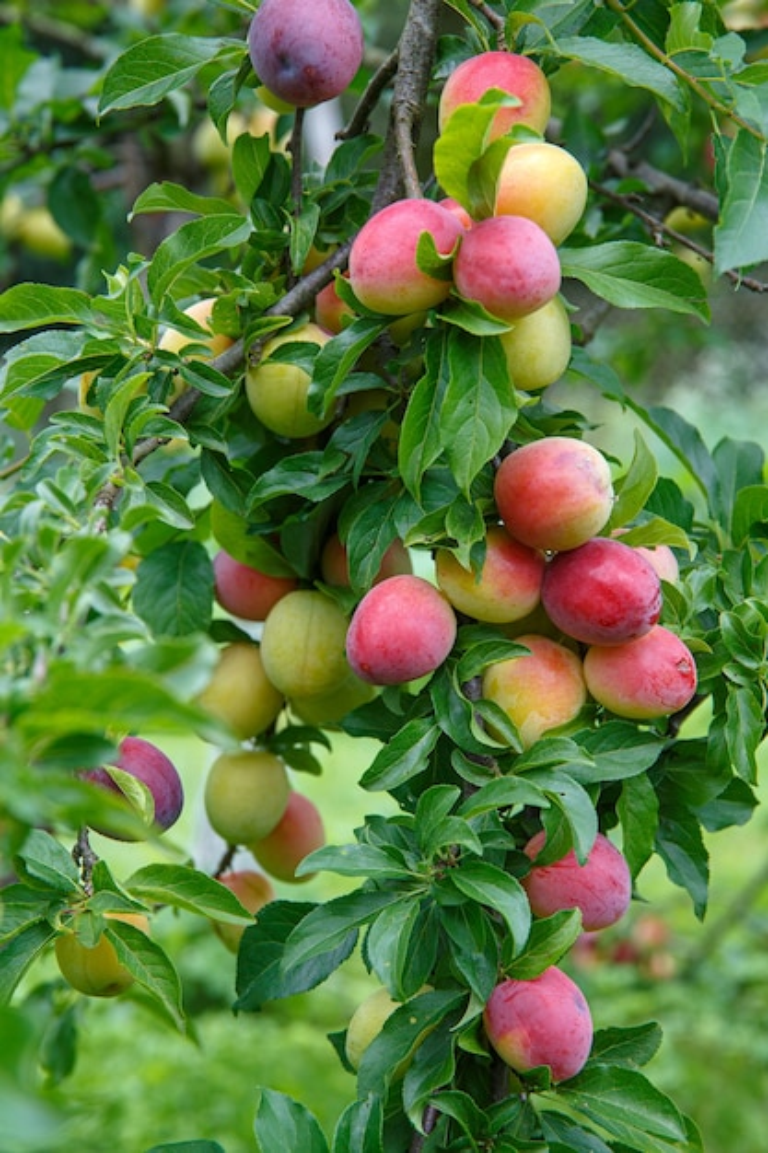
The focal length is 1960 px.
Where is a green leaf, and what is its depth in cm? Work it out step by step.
Location: (476, 406)
Edges: (468, 496), (479, 337)
Size in the image = √((479 − 468)² + (496 − 337)²) = 159 px
Actual size ≈ 5.7 cm
Depth = focal length × actual size ÷ size in the image = 1960 × 5.7 ÷ 159 = 70.3 cm
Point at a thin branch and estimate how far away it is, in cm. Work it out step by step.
Location: (371, 96)
Edges: (345, 139), (398, 46)
Size in the image = √((398 − 345)² + (139 − 46)²) = 107 px
Actual size ≈ 4.5 cm
Depth = focal length × actual size ÷ size in the image = 1960 × 4.5 ÷ 107 = 82.4 cm
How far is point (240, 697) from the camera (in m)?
0.871
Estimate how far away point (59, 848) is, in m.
0.721
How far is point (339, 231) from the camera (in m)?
0.832
